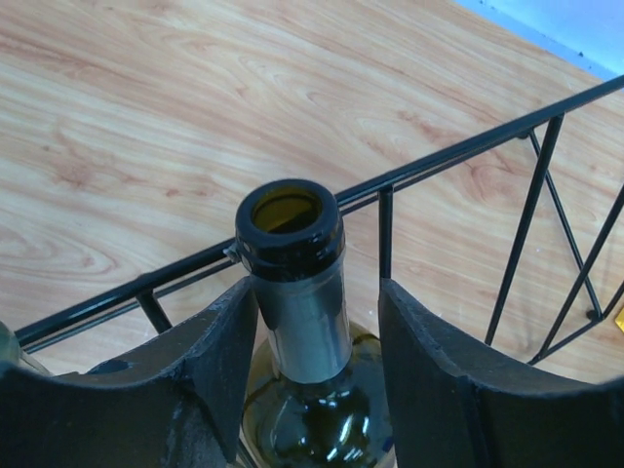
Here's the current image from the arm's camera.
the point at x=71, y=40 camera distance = 31.8 cm
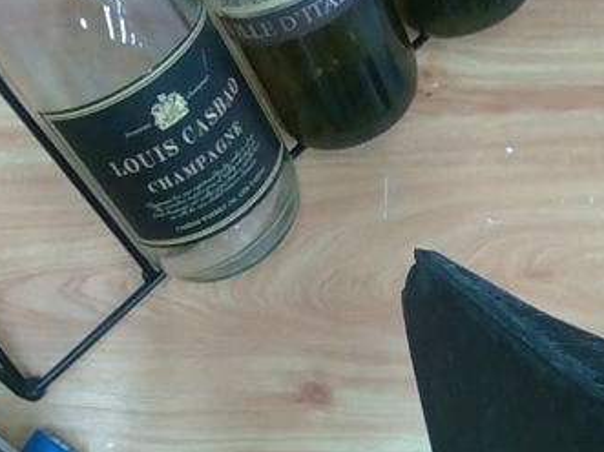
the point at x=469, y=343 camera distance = 12.3 cm
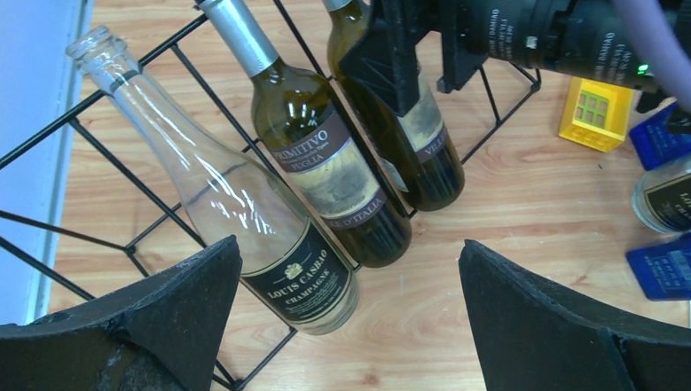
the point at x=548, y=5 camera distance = 19.0 cm
